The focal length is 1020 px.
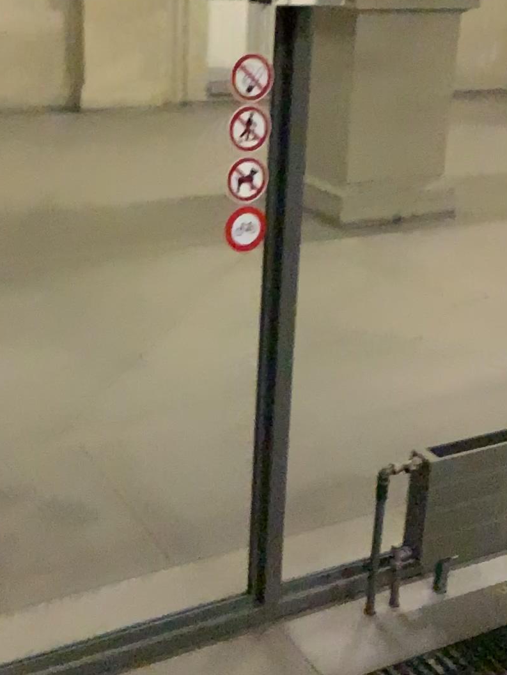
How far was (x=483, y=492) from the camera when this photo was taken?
254 cm

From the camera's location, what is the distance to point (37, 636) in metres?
2.34

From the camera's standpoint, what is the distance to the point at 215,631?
7.83 feet

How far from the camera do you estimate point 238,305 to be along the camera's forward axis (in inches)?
176

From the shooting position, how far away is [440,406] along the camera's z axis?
11.8 feet

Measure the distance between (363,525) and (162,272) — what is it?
2266 mm

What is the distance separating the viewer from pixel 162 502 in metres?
2.96

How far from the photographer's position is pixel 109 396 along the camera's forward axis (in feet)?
11.7

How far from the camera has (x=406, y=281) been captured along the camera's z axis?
16.2 ft

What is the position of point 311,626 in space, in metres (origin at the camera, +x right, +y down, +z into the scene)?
(0.13, 0.67, 2.44)

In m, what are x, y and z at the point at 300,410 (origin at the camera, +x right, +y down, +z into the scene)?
(0.16, 0.25, 3.48)

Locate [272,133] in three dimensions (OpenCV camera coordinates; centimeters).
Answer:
(4, -42, 205)

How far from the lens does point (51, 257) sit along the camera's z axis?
4.95 metres
